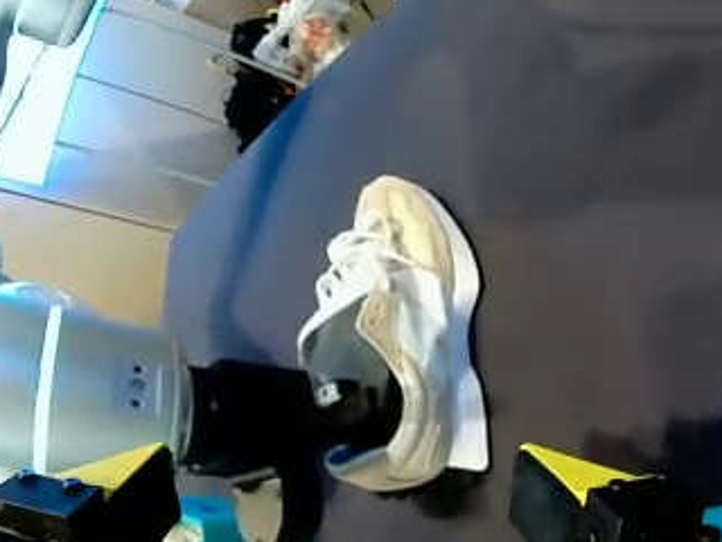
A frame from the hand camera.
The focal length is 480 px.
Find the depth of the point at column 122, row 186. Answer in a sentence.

The camera is 221.5 centimeters from the point at column 122, row 186.

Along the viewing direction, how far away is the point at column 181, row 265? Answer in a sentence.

That's 108.6 centimeters.

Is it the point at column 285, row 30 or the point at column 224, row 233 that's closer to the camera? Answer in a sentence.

I'd say the point at column 224, row 233.

